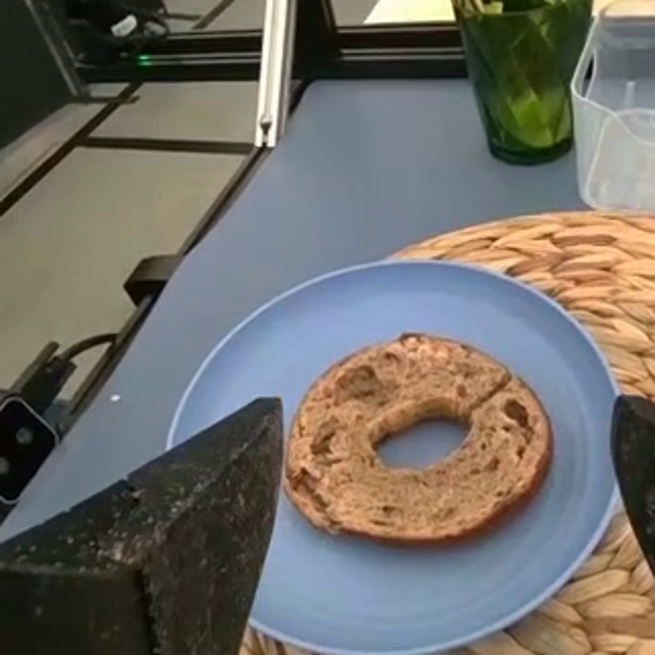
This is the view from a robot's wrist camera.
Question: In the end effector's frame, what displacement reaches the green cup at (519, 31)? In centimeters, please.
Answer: 7.3 cm to the right, then 7.4 cm up, then 33.4 cm forward.

